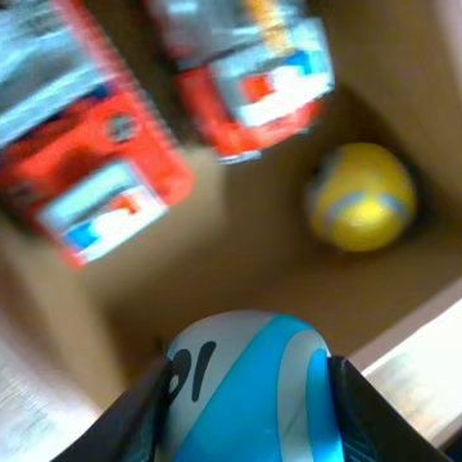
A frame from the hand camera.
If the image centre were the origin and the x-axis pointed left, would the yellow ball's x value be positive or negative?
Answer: Negative
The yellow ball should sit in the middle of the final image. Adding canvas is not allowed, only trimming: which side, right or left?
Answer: Left
